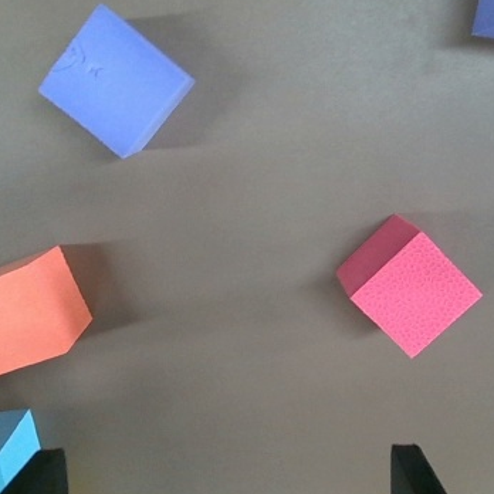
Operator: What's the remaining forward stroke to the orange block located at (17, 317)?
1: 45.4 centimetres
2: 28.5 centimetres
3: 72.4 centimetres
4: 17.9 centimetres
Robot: 4
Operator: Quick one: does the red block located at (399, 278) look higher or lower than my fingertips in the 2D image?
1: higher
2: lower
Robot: 1
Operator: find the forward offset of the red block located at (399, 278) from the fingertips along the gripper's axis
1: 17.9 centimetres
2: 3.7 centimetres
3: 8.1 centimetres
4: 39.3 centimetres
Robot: 1
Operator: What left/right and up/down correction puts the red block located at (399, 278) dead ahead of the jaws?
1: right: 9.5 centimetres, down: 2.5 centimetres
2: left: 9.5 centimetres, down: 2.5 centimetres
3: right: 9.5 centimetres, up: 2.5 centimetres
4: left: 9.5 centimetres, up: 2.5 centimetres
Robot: 3
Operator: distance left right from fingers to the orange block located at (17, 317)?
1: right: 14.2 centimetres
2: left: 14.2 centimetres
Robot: 2
